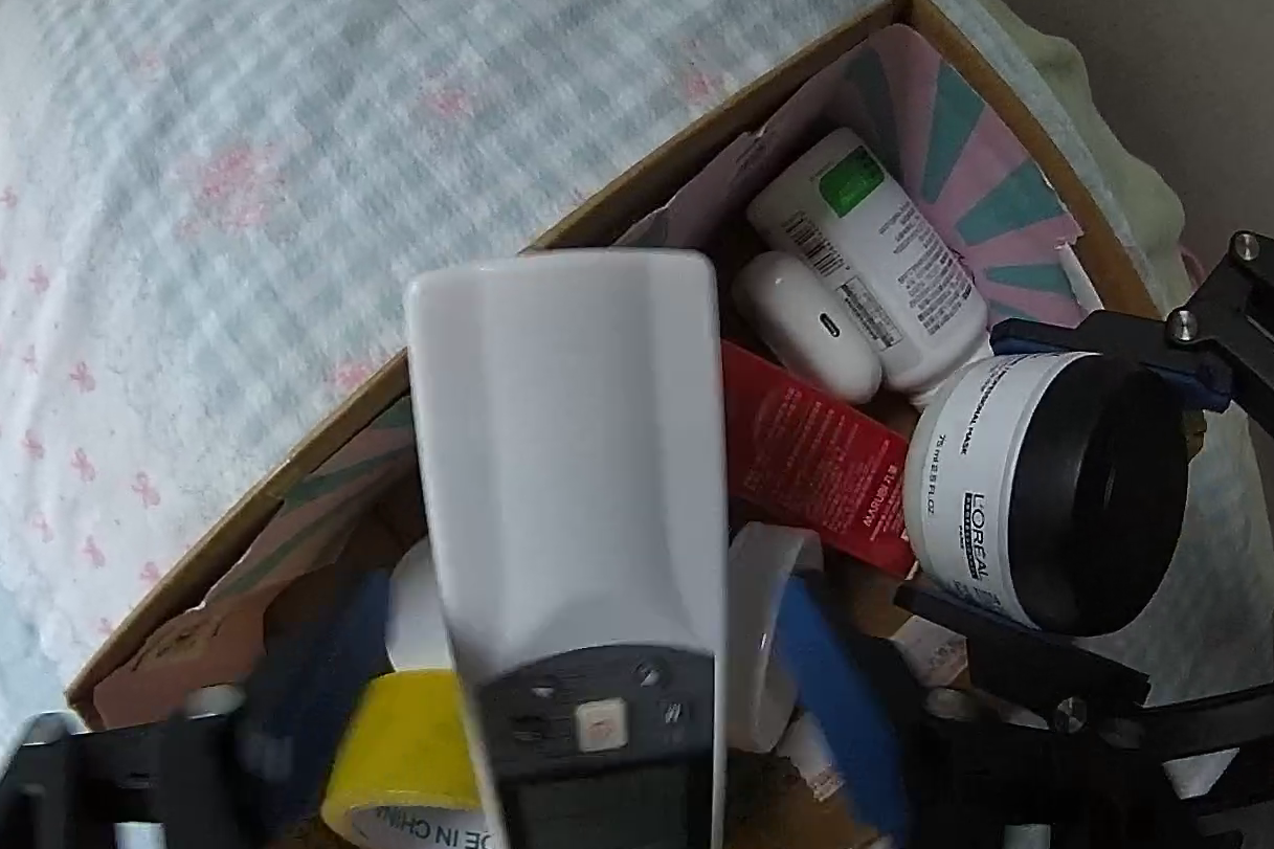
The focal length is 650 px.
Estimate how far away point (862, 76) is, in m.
0.168
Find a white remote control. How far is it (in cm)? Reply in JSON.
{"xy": [577, 501], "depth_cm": 10.1}
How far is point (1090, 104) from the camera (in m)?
0.252
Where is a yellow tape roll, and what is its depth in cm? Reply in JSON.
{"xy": [388, 742], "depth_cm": 15.8}
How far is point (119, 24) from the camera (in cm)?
22.3
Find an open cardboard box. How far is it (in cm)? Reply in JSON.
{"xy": [671, 156], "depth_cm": 13.2}
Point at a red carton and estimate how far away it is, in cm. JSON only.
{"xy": [807, 449], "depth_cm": 18.7}
